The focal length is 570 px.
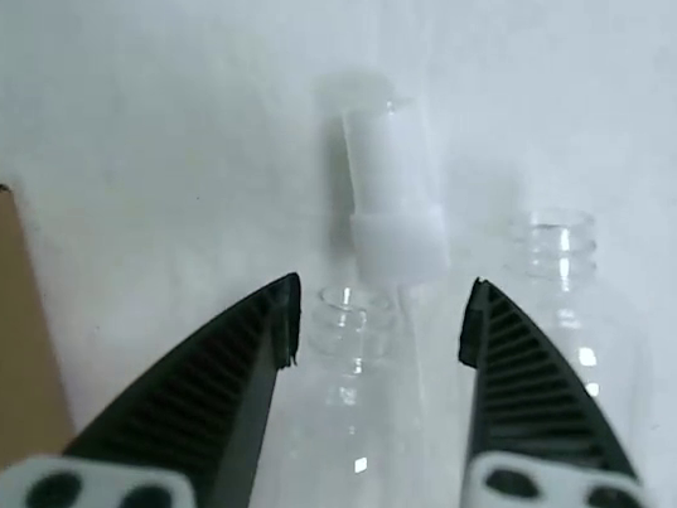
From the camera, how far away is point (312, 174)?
0.154m

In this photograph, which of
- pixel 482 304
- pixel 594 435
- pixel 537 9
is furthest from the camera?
pixel 537 9

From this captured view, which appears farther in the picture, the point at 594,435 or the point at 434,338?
the point at 434,338

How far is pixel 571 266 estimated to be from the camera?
0.524 feet

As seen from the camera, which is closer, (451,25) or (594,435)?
(594,435)

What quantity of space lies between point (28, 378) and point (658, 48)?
0.607 ft

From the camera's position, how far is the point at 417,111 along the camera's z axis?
15.2cm

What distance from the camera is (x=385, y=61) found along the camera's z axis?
0.491 ft

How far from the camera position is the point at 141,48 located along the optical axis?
0.490ft

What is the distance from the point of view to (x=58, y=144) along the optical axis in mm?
153

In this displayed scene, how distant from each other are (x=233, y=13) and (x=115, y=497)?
0.391ft

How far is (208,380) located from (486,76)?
0.105 m

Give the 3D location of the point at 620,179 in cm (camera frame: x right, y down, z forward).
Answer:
(7.8, -2.1, 15.7)

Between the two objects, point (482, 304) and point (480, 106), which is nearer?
point (482, 304)

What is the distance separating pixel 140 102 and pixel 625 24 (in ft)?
0.426

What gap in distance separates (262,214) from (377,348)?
0.165ft

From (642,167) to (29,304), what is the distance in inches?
6.68

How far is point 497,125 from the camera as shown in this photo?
0.505 ft

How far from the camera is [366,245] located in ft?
0.490

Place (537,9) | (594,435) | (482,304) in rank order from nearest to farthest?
(594,435) < (482,304) < (537,9)

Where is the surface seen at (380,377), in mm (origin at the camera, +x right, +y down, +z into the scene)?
(12, 36, 166)

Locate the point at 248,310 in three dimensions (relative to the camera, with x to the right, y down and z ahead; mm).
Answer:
(-19, 12, 124)

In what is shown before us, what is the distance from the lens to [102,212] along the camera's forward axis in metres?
0.158
